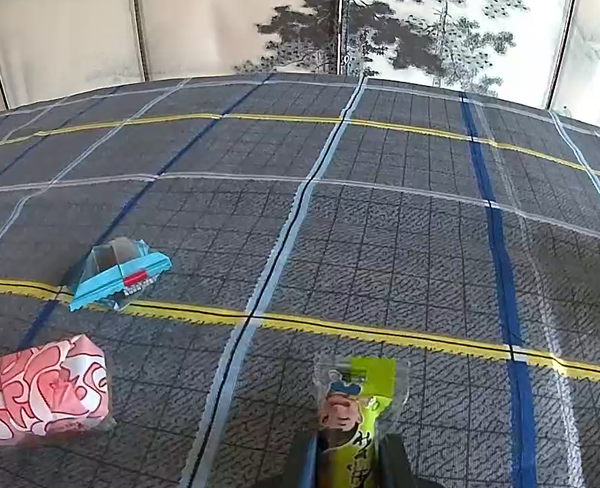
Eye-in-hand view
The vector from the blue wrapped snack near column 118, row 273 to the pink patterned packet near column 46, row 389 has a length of 6 cm.
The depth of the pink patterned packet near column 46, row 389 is 11 cm.
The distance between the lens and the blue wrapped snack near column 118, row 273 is 16 cm.
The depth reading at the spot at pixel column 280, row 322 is 16 cm.
